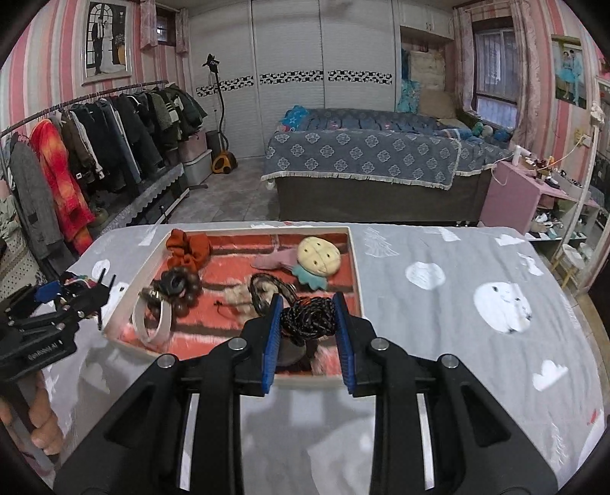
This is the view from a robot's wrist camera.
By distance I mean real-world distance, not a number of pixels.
How distant is the point at [131, 372] from the point at [424, 77]? Around 4.06 meters, point to point.
quick check: the point at [294, 84] or the point at [370, 158] closer to cam? Going with the point at [370, 158].
What's the depth to the point at [394, 331]? Close to 0.25 meters.
Judge whether the point at [233, 201] lies more than 0.94 meters away from the camera. True or false? True.
